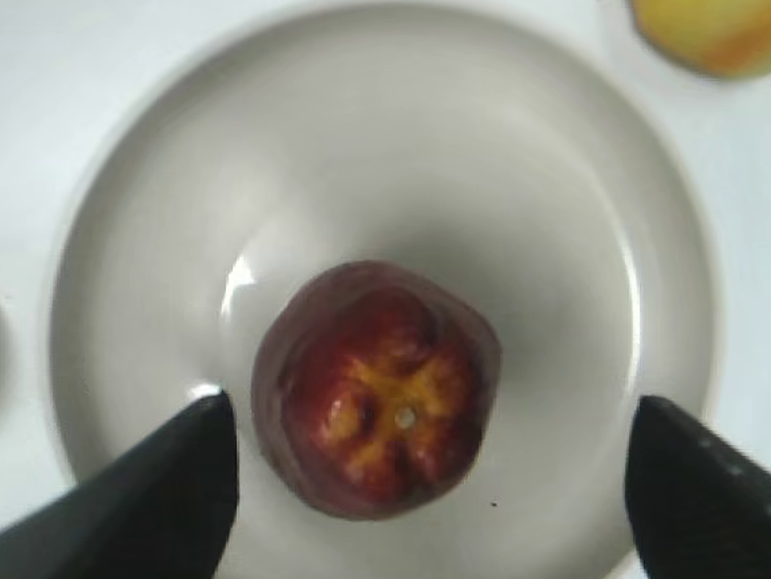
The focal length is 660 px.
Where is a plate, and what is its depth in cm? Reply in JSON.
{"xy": [567, 207], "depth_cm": 27.3}
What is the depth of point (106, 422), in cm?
24.0
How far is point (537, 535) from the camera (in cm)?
26.1
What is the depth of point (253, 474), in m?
0.257
